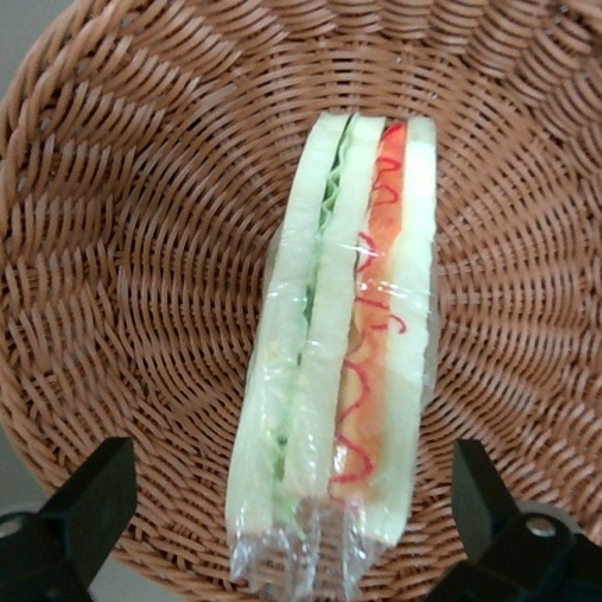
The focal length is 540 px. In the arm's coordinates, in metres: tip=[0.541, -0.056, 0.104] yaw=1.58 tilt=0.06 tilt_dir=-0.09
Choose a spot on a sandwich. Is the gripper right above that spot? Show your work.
Sandwich: at (343, 353)
Where the gripper would land: (298, 447)
Error right in the image ≈ 0.014 m
Error up in the image ≈ 0.030 m
Image right, in the arm's axes = (cos(yaw), sin(yaw)) = (cos(1.58), sin(1.58)) = (-0.009, 1.000)
Image up, in the arm's axes = (-sin(yaw), cos(yaw)) = (-1.000, -0.009)
Move = error right × image right + error up × image up = 0.014 × (-0.009, 1.000) + 0.030 × (-1.000, -0.009) = (-0.030, 0.014) m
Goal = tip + move = (0.541, -0.056) + (-0.030, 0.014) = (0.511, -0.042) m
Length of the move = √((-0.030)² + 0.014²) = 0.033 m
Lined up (within 0.02 m)? 0.033 ≥ 0.02, so no
